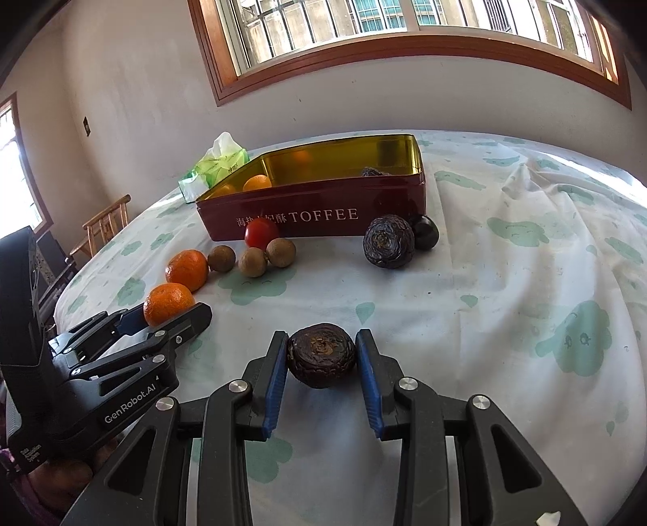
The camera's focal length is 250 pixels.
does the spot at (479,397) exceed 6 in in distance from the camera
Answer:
no
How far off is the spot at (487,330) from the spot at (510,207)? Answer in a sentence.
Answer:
The vector from the spot at (510,207) to the spot at (487,330) has a length of 6.5 in.
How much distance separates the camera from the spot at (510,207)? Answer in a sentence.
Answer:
The spot at (510,207) sits 7.7 in from the camera.
